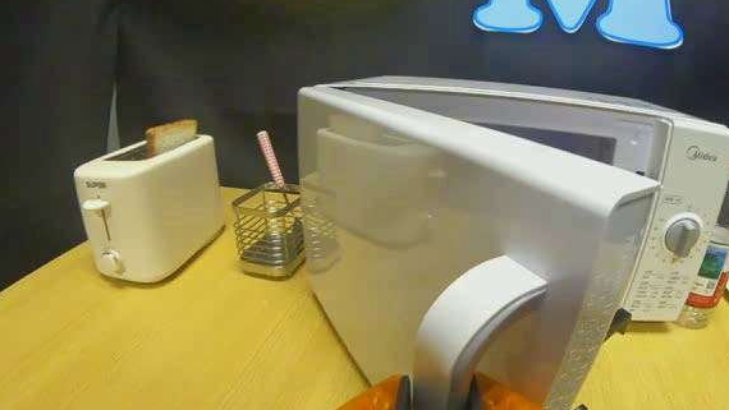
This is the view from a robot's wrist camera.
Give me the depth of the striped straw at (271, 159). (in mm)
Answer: 583 mm
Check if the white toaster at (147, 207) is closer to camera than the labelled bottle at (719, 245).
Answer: No
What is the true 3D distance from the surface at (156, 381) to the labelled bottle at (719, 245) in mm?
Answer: 564 mm
